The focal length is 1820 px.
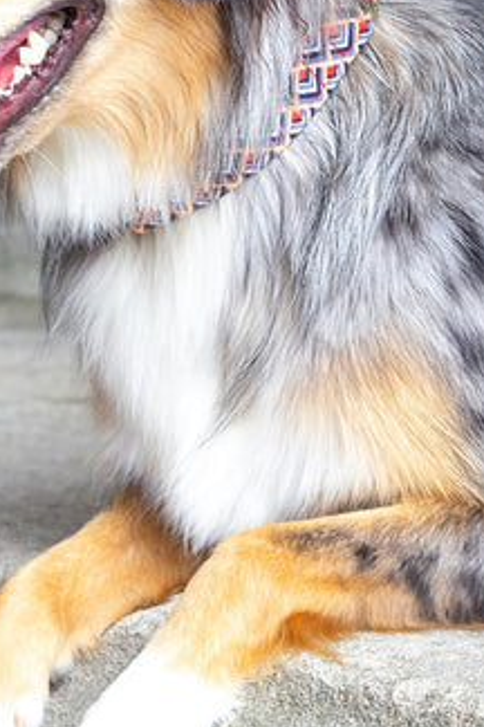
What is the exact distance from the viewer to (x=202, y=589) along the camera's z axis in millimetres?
2762

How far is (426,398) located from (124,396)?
0.54 meters

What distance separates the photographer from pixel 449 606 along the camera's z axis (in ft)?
9.42

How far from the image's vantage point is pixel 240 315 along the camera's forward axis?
303 cm

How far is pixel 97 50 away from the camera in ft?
9.45

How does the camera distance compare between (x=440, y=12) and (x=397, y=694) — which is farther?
(x=440, y=12)

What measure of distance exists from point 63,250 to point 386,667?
944 mm

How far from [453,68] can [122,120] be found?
0.60m

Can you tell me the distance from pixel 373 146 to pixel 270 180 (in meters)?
0.18

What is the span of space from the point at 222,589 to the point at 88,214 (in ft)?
2.28

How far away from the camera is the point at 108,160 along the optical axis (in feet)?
9.82

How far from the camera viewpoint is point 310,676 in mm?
2761

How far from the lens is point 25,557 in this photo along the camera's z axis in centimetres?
341

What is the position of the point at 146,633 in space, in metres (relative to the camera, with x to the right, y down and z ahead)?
(-0.15, 0.44, 2.97)

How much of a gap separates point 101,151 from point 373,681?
0.96 m

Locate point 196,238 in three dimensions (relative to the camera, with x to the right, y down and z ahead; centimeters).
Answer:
(-8, -21, 303)

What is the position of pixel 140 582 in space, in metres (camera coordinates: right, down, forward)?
(-0.18, 0.38, 3.16)

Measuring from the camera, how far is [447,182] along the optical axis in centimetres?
304

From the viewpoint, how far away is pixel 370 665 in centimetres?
274
